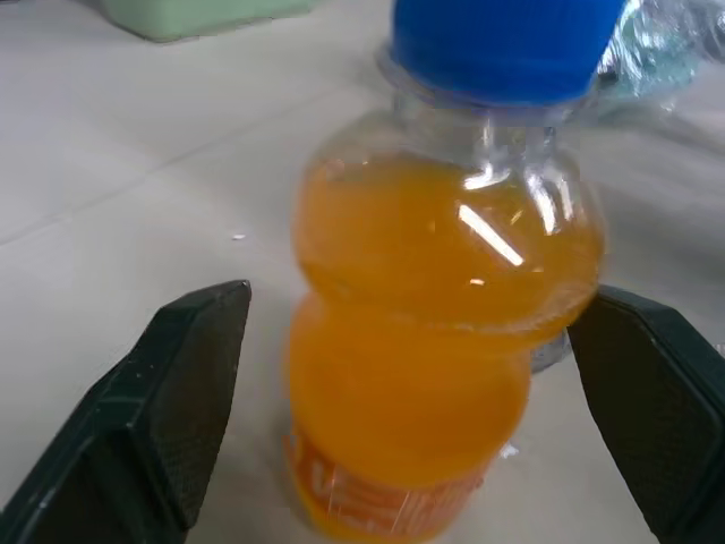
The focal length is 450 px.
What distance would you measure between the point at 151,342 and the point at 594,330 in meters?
0.079

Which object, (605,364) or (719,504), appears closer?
(719,504)

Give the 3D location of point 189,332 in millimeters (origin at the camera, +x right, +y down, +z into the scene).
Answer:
(-27, 9, 69)

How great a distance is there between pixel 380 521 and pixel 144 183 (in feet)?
0.761

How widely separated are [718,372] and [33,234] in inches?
10.62

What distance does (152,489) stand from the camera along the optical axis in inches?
2.42

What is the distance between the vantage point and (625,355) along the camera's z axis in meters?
0.075

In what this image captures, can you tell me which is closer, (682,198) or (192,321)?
(192,321)

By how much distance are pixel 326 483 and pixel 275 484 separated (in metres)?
0.022

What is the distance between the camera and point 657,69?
358 mm

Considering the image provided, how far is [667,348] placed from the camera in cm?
6.6

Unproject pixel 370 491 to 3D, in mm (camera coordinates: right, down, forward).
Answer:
(2, 48, 98)

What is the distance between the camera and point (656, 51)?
351 mm

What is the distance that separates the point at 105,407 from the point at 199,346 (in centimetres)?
1.7

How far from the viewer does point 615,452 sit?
0.078 m

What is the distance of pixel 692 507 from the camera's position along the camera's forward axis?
61 mm

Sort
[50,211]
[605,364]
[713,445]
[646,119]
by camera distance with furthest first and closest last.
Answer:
[646,119] → [50,211] → [605,364] → [713,445]

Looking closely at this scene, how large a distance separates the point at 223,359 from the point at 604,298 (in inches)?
2.87

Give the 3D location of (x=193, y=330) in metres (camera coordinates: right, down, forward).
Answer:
(-0.027, 0.009, 0.071)

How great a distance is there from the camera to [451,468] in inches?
3.63

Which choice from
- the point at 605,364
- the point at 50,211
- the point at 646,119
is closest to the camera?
the point at 605,364

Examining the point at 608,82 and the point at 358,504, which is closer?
the point at 358,504

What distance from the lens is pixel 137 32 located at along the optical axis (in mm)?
435
